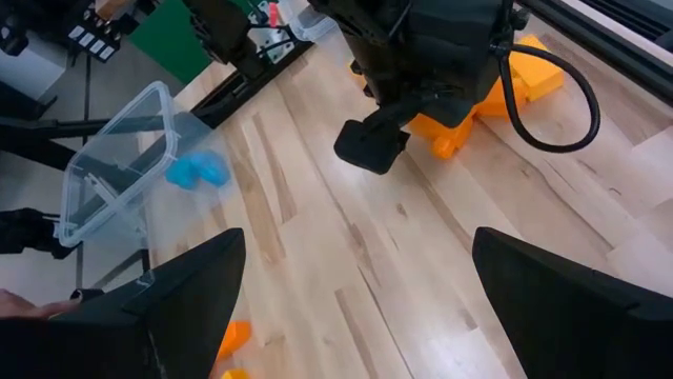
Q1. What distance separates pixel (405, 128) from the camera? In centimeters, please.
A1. about 46.4 cm

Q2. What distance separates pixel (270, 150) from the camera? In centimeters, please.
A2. about 58.2 cm

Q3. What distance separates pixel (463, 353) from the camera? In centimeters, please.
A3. about 34.3 cm

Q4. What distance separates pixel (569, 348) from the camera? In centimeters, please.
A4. about 7.1 cm

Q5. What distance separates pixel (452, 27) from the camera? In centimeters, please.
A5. about 21.8 cm

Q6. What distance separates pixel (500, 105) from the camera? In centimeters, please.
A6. about 38.9 cm

